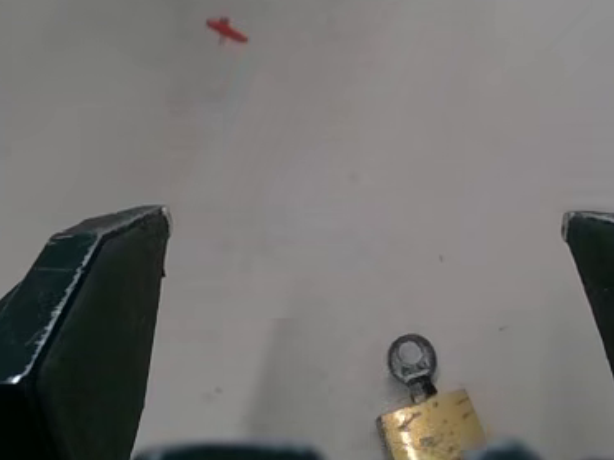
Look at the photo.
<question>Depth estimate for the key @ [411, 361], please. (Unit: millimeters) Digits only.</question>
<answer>165</answer>
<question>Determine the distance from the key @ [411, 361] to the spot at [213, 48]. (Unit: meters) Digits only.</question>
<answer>0.115</answer>
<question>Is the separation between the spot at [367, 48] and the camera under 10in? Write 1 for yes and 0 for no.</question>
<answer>1</answer>
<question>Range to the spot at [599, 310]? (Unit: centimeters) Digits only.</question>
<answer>9.5</answer>
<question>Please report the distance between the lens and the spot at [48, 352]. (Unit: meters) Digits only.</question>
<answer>0.062</answer>
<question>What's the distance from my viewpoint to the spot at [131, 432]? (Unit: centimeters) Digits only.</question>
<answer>8.1</answer>
